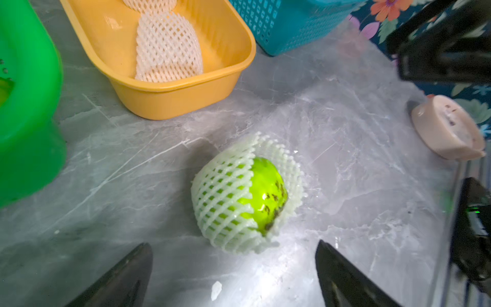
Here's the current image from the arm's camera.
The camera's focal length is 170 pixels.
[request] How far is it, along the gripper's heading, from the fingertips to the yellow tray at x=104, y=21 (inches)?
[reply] Roughly 8.2 in
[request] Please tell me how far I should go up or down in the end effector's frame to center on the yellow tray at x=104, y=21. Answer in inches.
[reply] 5.2 in up
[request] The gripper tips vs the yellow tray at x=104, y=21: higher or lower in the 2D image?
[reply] Lower
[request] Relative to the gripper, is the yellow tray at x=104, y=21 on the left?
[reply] Yes
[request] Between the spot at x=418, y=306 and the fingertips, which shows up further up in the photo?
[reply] The fingertips
